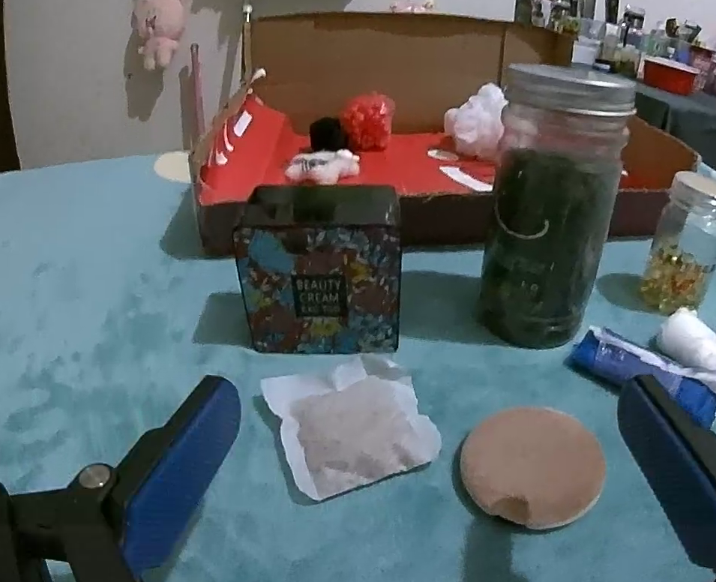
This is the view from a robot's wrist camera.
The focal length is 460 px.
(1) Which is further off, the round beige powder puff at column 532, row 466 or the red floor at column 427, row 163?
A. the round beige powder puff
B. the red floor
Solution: B
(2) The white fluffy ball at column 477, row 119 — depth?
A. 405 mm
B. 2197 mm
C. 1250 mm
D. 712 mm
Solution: A
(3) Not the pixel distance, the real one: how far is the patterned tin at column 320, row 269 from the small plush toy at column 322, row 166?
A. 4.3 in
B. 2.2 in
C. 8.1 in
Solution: C
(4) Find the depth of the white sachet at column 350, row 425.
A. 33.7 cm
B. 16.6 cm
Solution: B
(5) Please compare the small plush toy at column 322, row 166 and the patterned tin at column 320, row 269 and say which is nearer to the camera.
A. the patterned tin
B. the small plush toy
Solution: A
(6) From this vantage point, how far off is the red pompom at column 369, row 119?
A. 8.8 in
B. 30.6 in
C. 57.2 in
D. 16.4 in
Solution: D
